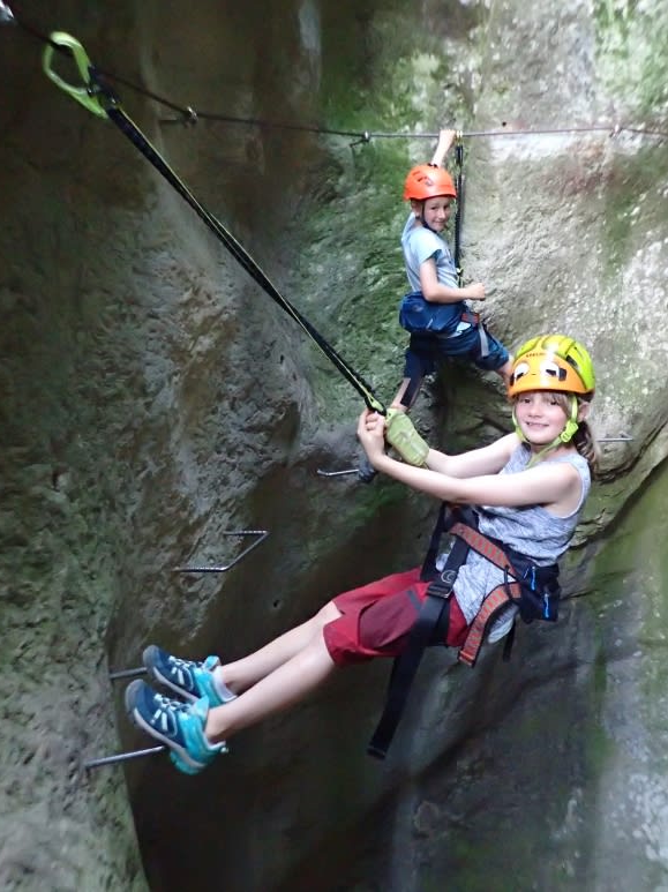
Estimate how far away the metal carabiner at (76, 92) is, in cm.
155.3
